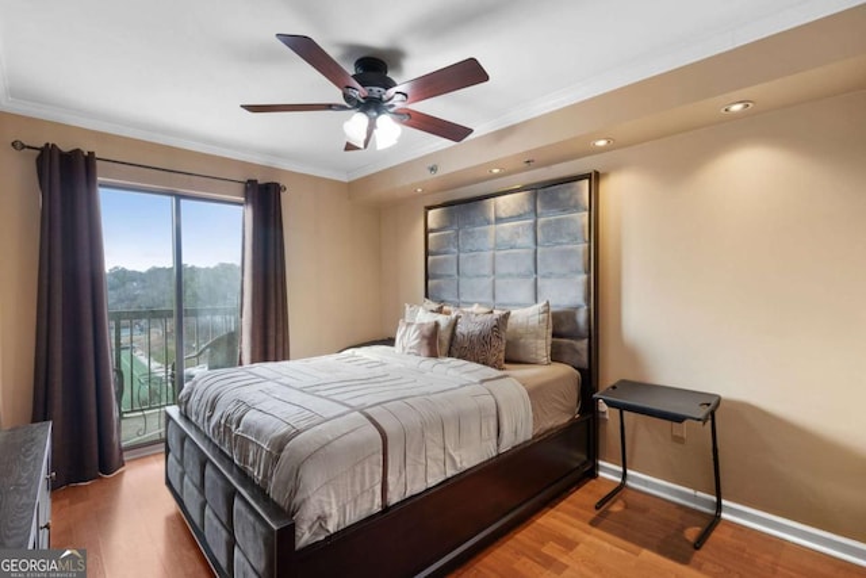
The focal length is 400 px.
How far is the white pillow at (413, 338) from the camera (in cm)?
300.2
